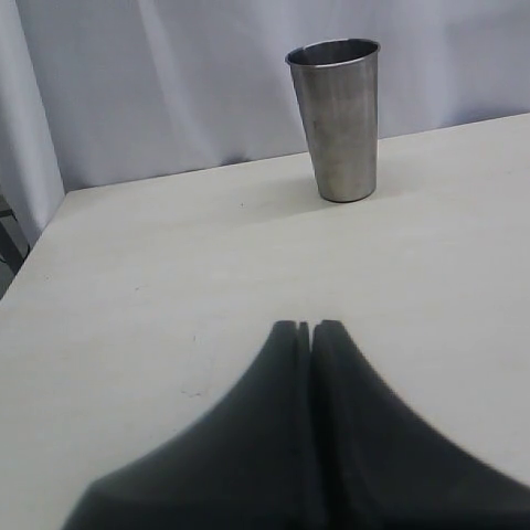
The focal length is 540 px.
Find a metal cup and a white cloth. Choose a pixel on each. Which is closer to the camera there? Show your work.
Metal cup: pixel (340, 120), depth ≈ 50.6 cm
White cloth: pixel (163, 76), depth ≈ 61.8 cm
Comparison: 50.6 < 61.8
Closer to the camera: metal cup
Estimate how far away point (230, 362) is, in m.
0.382
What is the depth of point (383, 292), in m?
0.425
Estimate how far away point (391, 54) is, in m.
0.638
